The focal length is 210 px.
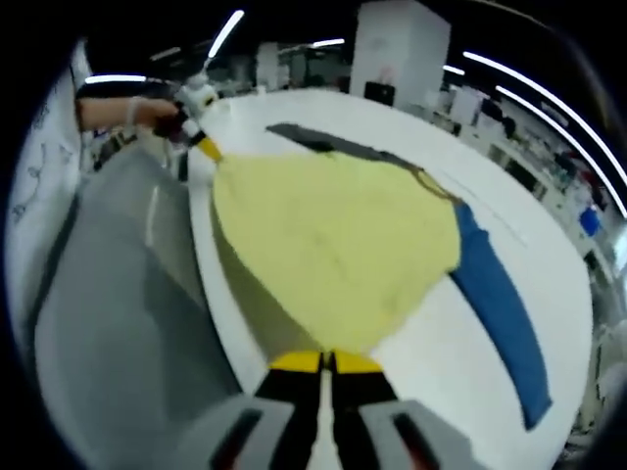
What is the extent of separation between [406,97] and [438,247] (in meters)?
2.978

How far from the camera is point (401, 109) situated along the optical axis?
7.274 ft

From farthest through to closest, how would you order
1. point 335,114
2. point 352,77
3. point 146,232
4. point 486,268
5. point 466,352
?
point 352,77, point 335,114, point 486,268, point 146,232, point 466,352

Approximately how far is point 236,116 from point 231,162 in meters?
0.615

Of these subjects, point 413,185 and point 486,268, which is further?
point 413,185

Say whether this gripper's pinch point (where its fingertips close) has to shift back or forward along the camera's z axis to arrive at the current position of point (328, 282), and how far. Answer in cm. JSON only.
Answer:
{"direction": "forward", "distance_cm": 8.1}

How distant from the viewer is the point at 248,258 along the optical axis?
0.738 feet

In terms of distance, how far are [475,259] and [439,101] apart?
105.06 inches

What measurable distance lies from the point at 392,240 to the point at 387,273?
56 mm

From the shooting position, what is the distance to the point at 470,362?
16.3cm

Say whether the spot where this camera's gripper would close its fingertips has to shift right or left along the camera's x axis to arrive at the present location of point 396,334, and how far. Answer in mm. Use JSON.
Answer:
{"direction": "right", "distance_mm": 64}

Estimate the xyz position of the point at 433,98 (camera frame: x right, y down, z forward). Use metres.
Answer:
(1.379, -1.915, 1.736)

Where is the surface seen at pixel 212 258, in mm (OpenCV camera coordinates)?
(-141, 9, 236)

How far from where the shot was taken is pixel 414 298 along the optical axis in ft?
0.679

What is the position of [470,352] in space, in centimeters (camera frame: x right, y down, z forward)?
(17.1, 11.7, 17.0)

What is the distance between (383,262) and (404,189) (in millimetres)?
191

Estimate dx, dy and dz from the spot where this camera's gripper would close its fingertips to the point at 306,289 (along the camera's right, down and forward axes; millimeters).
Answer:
(-28, -18, 72)

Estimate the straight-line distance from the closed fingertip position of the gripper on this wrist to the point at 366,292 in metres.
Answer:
0.087

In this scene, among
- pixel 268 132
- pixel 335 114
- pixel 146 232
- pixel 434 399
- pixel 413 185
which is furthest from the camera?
pixel 335 114

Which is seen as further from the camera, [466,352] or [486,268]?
[486,268]

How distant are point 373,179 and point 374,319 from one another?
0.270 metres

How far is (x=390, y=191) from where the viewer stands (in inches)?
13.41

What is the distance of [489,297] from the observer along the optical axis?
212mm

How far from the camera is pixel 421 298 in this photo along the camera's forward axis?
212mm

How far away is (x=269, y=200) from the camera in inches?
11.66

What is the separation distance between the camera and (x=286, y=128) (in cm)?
54.9
